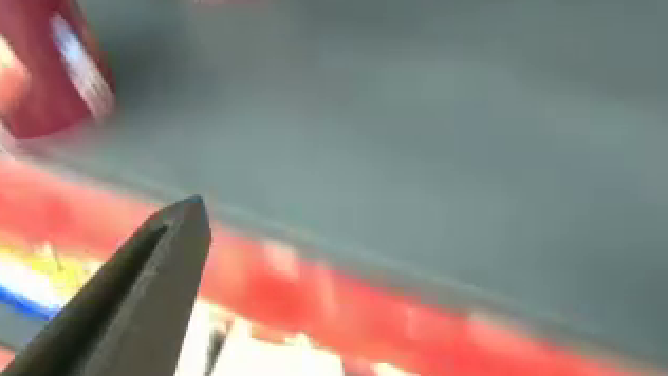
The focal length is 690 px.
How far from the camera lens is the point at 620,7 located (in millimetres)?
345

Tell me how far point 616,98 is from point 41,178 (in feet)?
0.854

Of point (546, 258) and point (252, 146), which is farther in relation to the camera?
point (252, 146)

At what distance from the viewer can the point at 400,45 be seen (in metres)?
0.343

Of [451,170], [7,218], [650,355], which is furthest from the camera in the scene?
[7,218]

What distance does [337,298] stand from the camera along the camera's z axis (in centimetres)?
27.4

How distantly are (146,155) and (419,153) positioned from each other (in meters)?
0.119

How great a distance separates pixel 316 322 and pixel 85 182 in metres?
0.119

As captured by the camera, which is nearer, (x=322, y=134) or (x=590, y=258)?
(x=590, y=258)

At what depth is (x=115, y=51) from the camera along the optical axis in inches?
14.39

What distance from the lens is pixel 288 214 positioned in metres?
0.283

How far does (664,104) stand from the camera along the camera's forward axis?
0.298m

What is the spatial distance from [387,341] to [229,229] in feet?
0.259

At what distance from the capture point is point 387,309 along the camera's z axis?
0.871ft

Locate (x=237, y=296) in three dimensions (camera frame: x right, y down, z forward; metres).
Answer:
(-0.041, 0.047, 0.301)

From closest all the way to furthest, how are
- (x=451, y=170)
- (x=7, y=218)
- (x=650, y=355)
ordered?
1. (x=650, y=355)
2. (x=451, y=170)
3. (x=7, y=218)

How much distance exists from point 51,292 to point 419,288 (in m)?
0.606

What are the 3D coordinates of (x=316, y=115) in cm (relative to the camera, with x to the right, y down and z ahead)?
(-0.7, -3.2, 31.8)

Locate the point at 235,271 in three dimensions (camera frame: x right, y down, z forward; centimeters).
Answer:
(-4.0, 3.6, 29.5)

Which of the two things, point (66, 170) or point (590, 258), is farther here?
point (66, 170)

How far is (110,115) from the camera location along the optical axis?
1.100 ft

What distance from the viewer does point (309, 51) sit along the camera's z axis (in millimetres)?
347

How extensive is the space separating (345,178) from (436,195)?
0.128 feet
